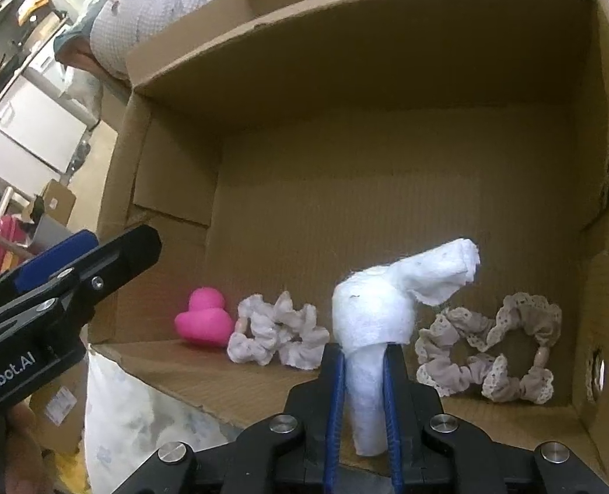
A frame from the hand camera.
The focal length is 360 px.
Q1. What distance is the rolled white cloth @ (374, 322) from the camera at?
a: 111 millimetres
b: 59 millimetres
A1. a

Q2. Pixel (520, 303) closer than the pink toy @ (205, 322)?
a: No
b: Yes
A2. b

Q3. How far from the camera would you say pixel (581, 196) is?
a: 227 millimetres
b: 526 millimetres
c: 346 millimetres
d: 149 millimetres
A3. d

